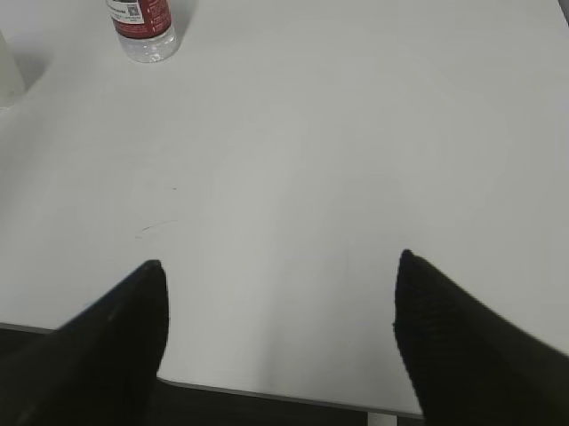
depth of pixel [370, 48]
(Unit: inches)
About 21 inches
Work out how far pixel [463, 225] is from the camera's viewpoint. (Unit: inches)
About 15 inches
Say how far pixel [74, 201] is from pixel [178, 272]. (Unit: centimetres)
About 13 centimetres
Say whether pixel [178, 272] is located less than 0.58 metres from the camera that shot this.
Yes
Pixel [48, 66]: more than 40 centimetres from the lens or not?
Yes
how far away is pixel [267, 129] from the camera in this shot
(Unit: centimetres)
About 45 centimetres
